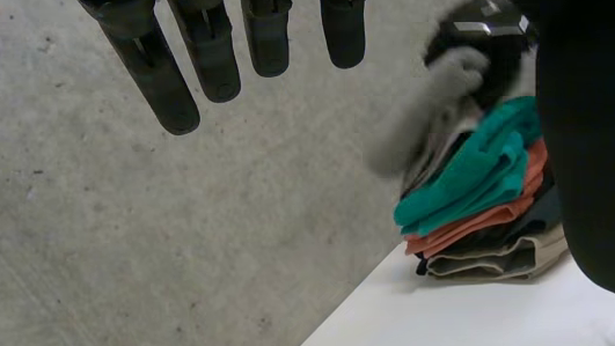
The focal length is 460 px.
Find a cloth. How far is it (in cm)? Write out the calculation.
Pixel: (484, 176)
Edge pixels: (457, 153), (504, 201)
Size in the image = sqrt((504 - 457)^2 + (201 - 153)^2) = 67 px
Physical size ≈ 7.8 cm
Depth = focal length * physical size / size in the image = 460 * 7.8 / 67 = 53.6 cm
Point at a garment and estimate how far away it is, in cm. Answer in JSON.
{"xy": [531, 254], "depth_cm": 54.7}
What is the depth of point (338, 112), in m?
0.925
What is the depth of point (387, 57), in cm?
105.5
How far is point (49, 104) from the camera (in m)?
0.589
